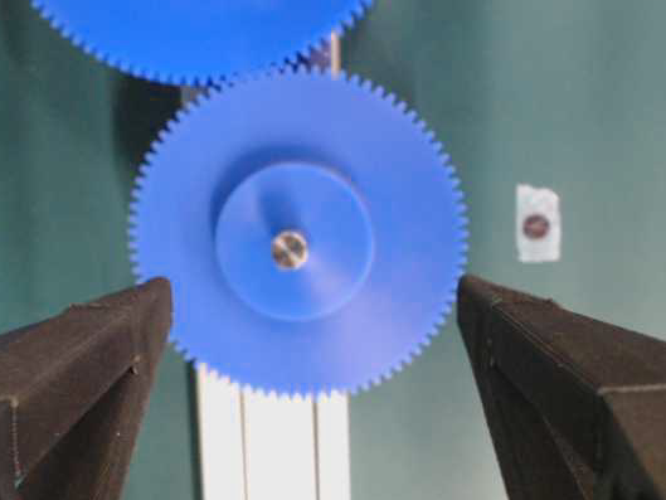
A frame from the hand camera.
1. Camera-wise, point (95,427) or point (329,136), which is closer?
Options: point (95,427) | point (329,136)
point (95,427)
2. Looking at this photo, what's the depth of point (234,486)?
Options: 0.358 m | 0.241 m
0.358 m
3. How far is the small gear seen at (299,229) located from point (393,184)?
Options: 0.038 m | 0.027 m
0.038 m
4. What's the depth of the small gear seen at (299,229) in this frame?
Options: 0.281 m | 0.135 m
0.281 m
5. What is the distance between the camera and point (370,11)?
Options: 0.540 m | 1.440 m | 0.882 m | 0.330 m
0.330 m
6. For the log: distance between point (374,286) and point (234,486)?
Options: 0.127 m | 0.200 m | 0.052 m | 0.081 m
0.127 m
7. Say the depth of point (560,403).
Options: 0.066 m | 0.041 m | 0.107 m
0.107 m
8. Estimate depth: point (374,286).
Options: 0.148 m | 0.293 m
0.293 m
